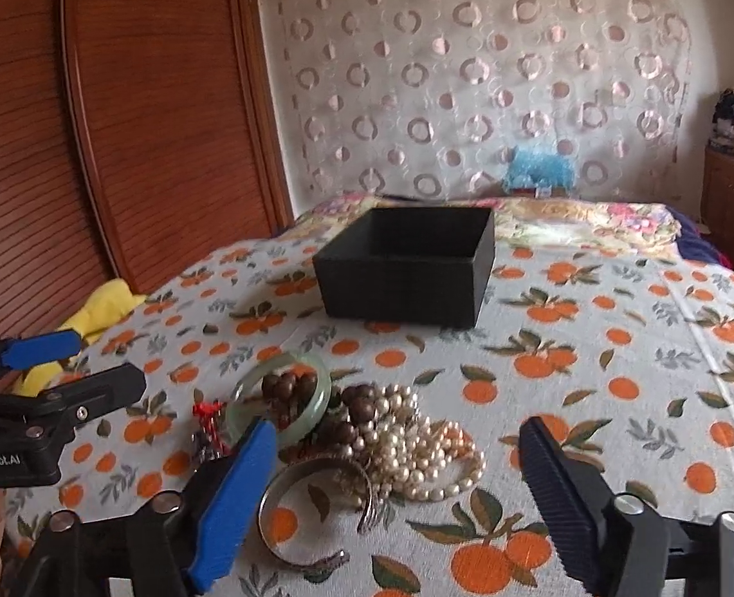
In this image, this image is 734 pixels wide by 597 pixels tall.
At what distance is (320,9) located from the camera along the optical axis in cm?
183.3

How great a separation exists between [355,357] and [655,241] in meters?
1.196

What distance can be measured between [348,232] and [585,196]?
196.6cm

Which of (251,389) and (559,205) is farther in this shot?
(559,205)

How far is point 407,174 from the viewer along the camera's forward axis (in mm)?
2188

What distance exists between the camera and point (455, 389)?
237mm

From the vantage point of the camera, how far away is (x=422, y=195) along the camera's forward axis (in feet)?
7.281

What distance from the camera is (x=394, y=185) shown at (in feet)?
7.369

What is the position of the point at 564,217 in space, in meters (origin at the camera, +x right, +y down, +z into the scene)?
(0.672, -0.288, 1.226)

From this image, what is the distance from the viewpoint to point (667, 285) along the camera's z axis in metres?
0.289

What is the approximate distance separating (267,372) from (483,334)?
0.508ft

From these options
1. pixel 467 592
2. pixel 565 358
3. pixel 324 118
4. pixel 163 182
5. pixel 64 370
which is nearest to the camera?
pixel 467 592

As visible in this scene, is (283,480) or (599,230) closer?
(283,480)

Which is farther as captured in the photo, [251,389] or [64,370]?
[64,370]

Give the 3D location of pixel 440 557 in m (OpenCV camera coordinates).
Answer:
(0.030, 0.113, 0.144)

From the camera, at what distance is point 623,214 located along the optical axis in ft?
3.866

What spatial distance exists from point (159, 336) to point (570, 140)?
2.091 metres

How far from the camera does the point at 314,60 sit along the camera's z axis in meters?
2.009

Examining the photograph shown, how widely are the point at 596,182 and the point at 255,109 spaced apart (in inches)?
66.54

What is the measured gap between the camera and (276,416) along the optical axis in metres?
0.226

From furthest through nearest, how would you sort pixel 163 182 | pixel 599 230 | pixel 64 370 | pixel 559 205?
1. pixel 559 205
2. pixel 599 230
3. pixel 163 182
4. pixel 64 370

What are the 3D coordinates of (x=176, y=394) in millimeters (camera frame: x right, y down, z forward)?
(-150, 72, 278)

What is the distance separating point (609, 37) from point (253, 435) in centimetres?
223.8
